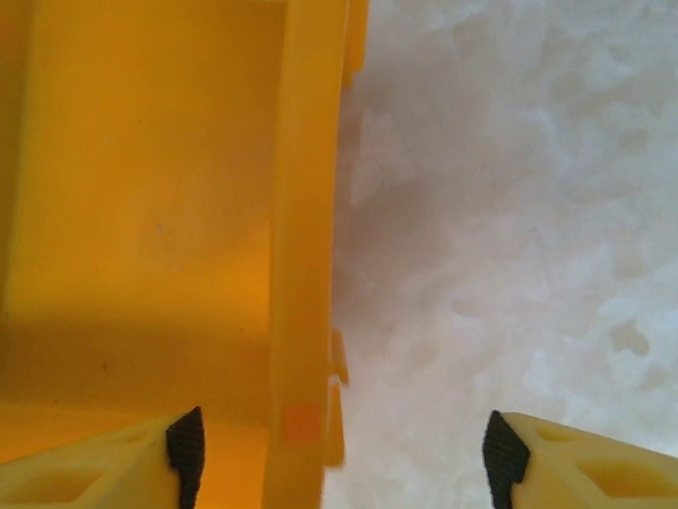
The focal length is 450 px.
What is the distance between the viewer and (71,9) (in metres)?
0.154

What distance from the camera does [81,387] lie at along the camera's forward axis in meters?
0.152

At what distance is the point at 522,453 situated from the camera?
7.5 centimetres

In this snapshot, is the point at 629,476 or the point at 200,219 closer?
the point at 629,476

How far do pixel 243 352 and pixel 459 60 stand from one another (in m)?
0.122

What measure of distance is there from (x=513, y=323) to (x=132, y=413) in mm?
132

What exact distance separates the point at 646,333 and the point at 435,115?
0.101 metres

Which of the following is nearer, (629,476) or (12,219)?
(629,476)

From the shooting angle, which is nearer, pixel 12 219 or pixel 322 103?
pixel 322 103

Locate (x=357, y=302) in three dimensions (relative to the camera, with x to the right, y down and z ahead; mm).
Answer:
(6, 16, 152)

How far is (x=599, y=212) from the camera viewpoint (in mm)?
151

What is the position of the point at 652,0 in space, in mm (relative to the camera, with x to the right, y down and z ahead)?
(105, -85, 152)

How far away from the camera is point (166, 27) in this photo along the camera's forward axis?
15.4cm

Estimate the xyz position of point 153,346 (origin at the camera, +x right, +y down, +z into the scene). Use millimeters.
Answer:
(-63, 31, 152)

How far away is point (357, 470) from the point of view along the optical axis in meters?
0.151

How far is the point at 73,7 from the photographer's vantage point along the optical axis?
0.507 feet

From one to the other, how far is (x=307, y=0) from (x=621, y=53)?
0.128 meters

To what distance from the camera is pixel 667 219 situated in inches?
5.90

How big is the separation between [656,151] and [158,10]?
0.175 meters

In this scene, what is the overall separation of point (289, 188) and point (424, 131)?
9.1 centimetres

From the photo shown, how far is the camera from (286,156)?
0.076 m
